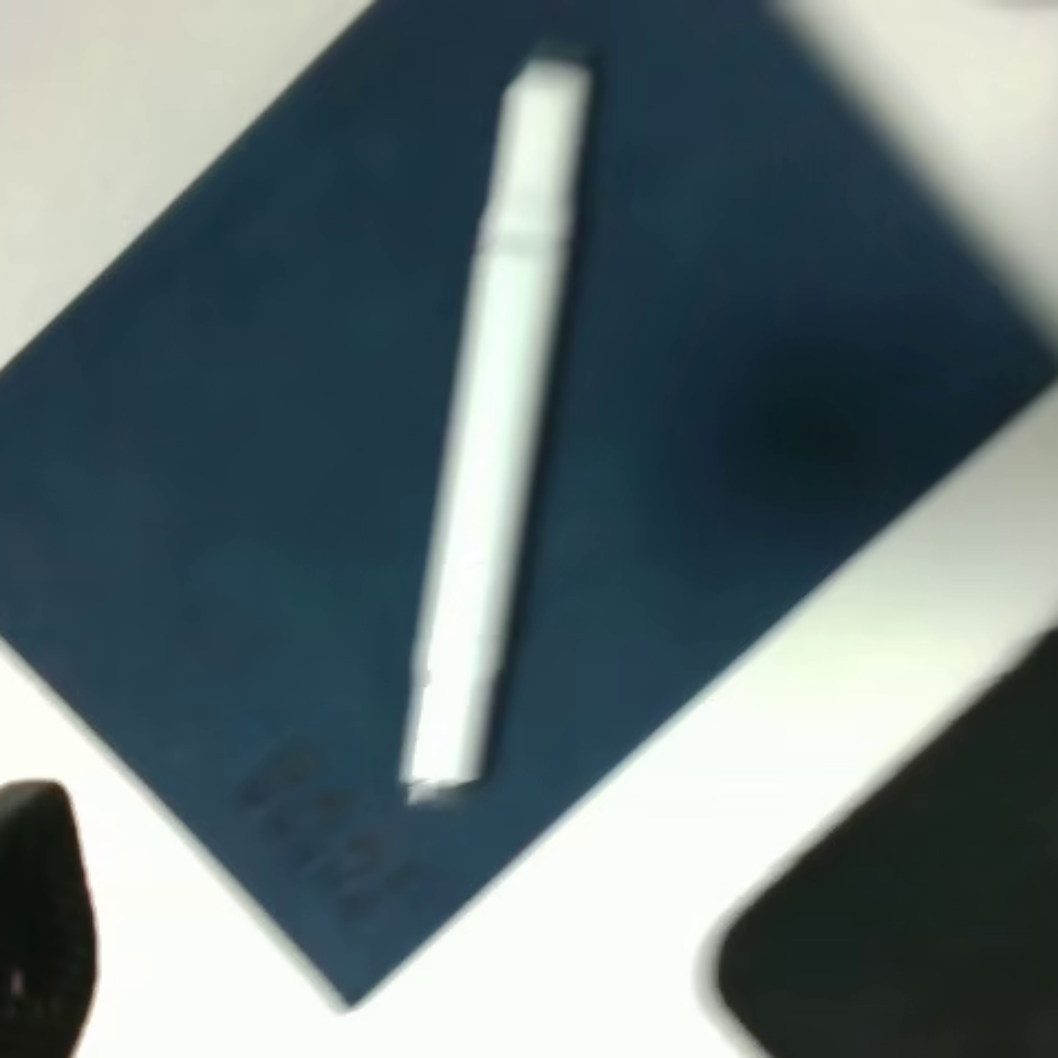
The physical width of the white pen comes out to 2.0 centimetres.
The segment joining the white pen at column 499, row 441 and the closed dark blue notebook at column 203, row 508 has a length of 7.1 centimetres.
At full length, the white pen measures close to 17.2 centimetres.
From where the picture was taken, the white pen is about 29.6 centimetres away.
